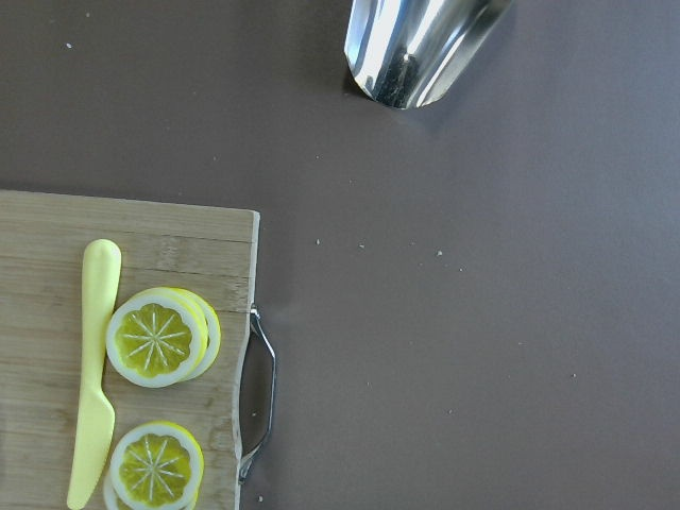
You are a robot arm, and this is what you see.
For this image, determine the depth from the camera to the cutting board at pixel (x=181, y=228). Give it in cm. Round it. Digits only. 31
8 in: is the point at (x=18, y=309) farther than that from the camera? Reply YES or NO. YES
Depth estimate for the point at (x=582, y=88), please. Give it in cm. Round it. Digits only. 32
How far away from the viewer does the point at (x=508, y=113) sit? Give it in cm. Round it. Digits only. 32
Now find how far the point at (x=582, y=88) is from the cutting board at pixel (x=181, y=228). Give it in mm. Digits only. 274
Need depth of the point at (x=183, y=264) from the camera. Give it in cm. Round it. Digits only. 31
